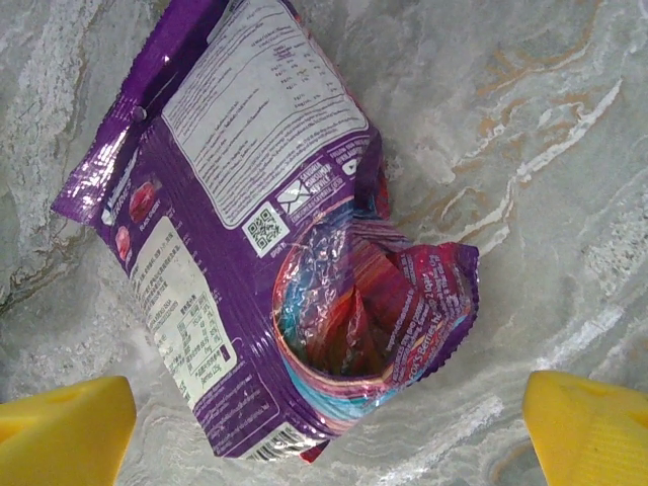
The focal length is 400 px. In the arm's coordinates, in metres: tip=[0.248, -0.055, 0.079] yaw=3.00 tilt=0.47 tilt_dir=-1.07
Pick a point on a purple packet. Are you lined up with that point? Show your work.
Purple packet: at (253, 223)
Spot straight below the gripper: (339, 378)
Offset right in the picture: about -0.027 m
Offset up in the picture: about 0.041 m
Picture right, in the arm's axes = (cos(yaw), sin(yaw)) = (cos(3.00), sin(3.00)) = (-0.990, 0.141)
Picture up, in the arm's axes = (-sin(yaw), cos(yaw)) = (-0.141, -0.990)
Move = offset right * picture right + offset up * picture up = -0.027 * (-0.990, 0.141) + 0.041 * (-0.141, -0.990) = (0.021, -0.044) m
New position = tip + move = (0.248, -0.055) + (0.021, -0.044) = (0.269, -0.099) m
Distance to move = sqrt(0.021^2 + (-0.044)^2) = 0.049 m
Lined up (within 0.02 m)? 0.049 >= 0.02, so no
